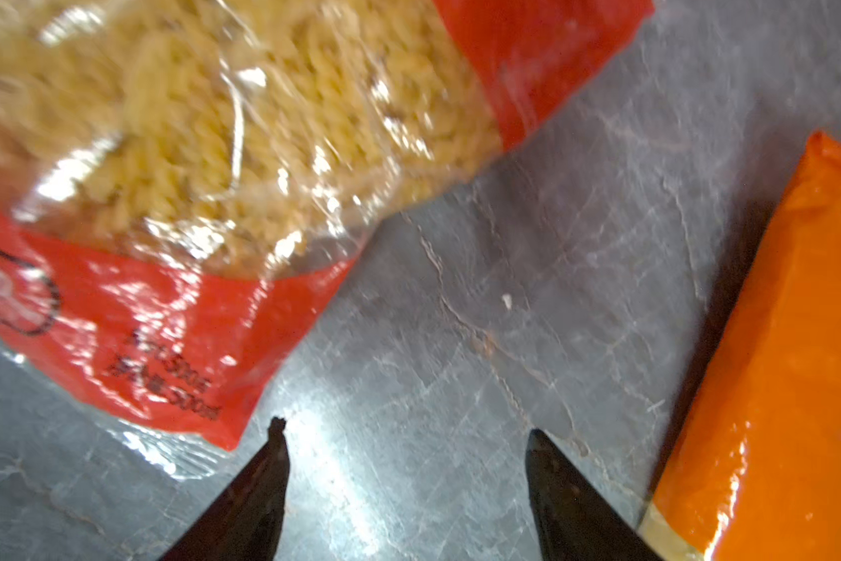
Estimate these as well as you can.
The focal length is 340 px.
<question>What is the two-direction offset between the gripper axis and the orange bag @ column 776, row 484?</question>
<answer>138 mm to the right, 39 mm down.</answer>
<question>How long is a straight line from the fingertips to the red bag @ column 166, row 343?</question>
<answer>Roughly 72 mm.</answer>
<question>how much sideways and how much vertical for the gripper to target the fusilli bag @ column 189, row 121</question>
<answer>52 mm to the left, 79 mm up.</answer>
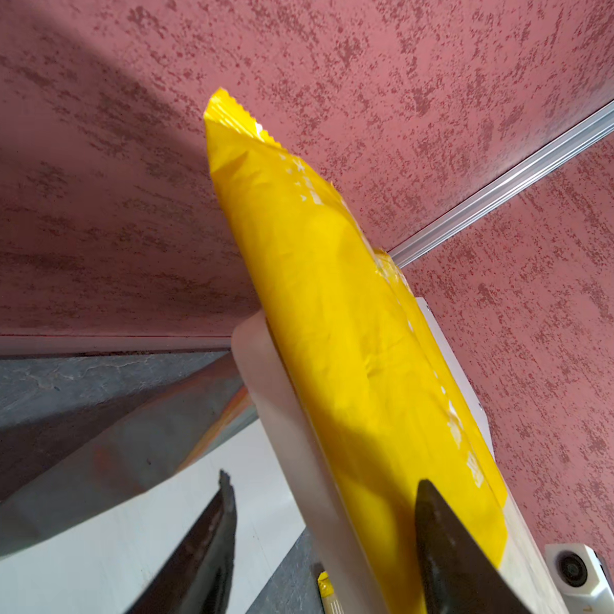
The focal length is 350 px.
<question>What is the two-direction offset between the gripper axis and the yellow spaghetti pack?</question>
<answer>17 mm to the right, 19 mm up.</answer>
